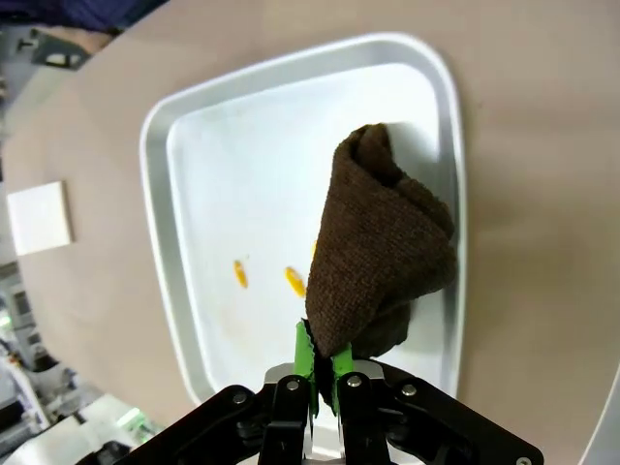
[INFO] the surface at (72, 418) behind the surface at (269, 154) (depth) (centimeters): 39.2
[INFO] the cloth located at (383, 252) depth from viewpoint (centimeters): 11.9
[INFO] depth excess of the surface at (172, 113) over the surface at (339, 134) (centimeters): 6.1
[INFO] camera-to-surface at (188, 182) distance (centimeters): 34.0
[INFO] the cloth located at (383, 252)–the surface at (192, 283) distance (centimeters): 29.7
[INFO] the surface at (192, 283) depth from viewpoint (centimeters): 37.0
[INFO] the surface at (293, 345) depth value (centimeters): 32.6
